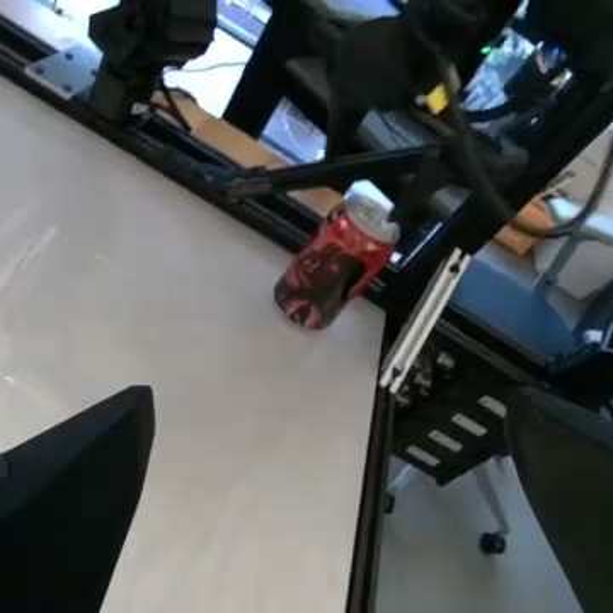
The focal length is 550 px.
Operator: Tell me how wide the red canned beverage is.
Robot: approx. 2.4 in
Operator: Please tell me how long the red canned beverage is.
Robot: approx. 5.1 in
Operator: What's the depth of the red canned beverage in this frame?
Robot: approx. 18.2 in
